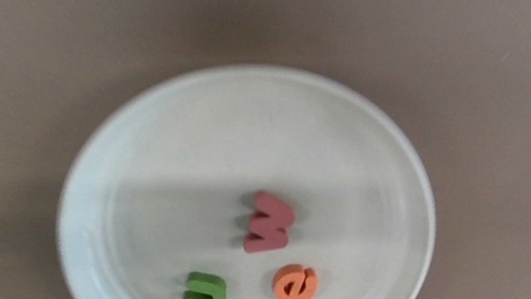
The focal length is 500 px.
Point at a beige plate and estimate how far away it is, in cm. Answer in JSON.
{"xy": [127, 161], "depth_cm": 25.6}
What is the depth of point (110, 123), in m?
0.229
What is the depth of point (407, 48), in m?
0.250
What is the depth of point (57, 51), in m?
0.237
